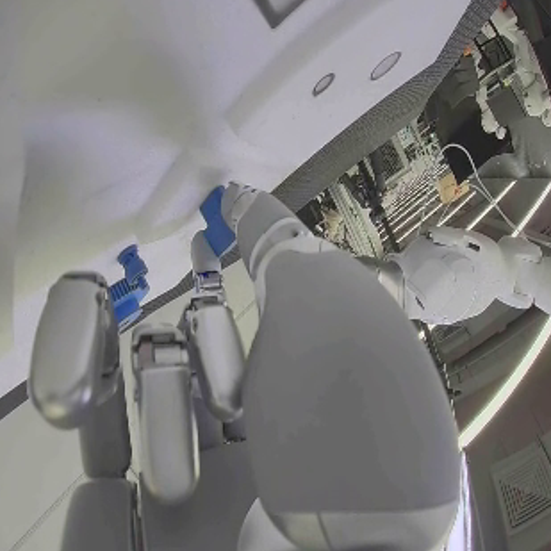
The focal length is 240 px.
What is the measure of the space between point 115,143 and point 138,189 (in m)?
0.030

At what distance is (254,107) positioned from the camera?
0.091m

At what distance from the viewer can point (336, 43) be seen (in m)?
0.079

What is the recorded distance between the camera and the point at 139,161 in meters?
0.078

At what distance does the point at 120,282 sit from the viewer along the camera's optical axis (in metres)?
0.154

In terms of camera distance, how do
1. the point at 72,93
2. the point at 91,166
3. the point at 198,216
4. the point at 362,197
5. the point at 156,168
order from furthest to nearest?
the point at 362,197
the point at 198,216
the point at 156,168
the point at 91,166
the point at 72,93

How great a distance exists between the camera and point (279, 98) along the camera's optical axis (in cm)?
9.4

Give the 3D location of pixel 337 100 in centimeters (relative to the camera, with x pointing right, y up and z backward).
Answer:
(3.9, 8.7, -13.5)

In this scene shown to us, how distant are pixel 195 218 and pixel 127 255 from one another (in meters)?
0.051

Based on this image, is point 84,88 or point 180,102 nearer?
point 84,88

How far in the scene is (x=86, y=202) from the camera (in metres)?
0.071

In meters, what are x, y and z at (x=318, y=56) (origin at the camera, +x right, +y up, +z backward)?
(0.018, 0.070, -0.081)

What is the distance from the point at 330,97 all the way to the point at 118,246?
0.449ft

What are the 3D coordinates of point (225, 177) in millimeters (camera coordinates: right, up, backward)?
(-29, 46, -136)

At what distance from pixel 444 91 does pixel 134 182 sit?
234.7 cm

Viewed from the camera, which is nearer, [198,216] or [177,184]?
[177,184]

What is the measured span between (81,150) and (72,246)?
47 millimetres

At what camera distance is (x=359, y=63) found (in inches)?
4.01

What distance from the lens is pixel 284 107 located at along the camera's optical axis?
0.342 feet

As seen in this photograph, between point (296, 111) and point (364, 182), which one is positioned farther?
point (364, 182)

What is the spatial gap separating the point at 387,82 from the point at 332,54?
4.14 inches

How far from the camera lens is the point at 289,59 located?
0.080 metres

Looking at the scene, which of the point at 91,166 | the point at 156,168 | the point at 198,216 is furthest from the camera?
the point at 198,216
